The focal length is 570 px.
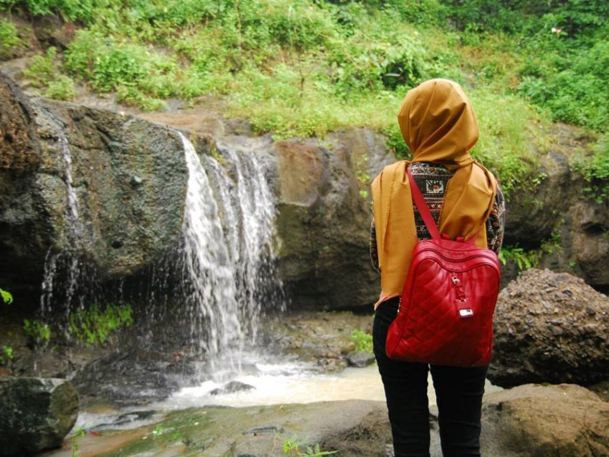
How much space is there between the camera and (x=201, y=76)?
11.2 m

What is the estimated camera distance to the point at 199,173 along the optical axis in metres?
7.38

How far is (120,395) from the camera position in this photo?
19.8ft

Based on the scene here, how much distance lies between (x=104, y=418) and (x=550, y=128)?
10.0 metres

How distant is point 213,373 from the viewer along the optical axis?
6918mm

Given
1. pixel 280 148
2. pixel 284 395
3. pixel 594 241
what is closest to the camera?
pixel 284 395

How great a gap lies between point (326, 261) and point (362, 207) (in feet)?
3.29

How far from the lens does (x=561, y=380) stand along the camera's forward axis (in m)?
4.91

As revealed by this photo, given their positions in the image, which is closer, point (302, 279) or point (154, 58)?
point (302, 279)

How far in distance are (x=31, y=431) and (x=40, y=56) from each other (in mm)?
7620

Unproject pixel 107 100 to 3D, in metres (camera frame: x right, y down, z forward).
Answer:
(-3.34, -2.18, 9.81)

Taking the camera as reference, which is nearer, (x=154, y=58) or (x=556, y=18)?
(x=154, y=58)

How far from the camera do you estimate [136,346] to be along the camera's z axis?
725cm

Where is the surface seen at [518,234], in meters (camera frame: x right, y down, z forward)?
(3.76, 0.11, 10.02)

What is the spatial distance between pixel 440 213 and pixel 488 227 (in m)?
0.30

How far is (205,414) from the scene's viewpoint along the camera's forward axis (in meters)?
5.02

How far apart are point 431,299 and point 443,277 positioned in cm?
10

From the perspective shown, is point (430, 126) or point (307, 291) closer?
point (430, 126)

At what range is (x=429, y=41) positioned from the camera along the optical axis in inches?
581

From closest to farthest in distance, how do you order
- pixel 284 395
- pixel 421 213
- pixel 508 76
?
pixel 421 213 < pixel 284 395 < pixel 508 76

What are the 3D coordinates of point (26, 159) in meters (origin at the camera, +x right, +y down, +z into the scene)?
(-2.52, -0.62, 5.24)

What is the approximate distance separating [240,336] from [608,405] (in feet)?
16.9

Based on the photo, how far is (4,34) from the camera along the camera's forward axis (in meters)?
9.56
